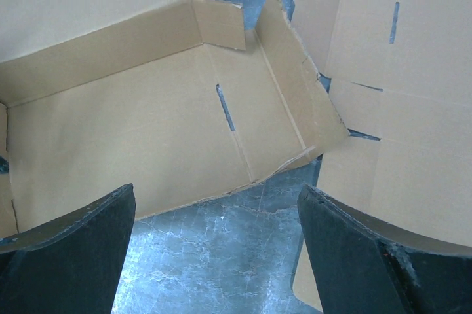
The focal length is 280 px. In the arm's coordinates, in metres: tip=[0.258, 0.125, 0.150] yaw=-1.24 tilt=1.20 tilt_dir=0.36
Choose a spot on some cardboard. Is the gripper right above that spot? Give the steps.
Cardboard: pixel (122, 119)
Spot straight below the gripper: (229, 217)
Offset right in the image ≈ -0.120 m
Offset up in the image ≈ 0.112 m
Image right, in the arm's axes = (cos(yaw), sin(yaw)) = (cos(-1.24), sin(-1.24)) = (0.325, -0.946)
Image up, in the arm's axes = (-sin(yaw), cos(yaw)) = (0.946, 0.325)
Move = offset right * image right + offset up * image up = -0.120 * (0.325, -0.946) + 0.112 * (0.946, 0.325) = (0.067, 0.150) m
New position = tip + move = (0.258, 0.125) + (0.067, 0.150) = (0.325, 0.275) m
Distance to move = sqrt(0.067^2 + 0.150^2) = 0.164 m
Lined up (within 0.02 m)? 0.164 >= 0.02, so no
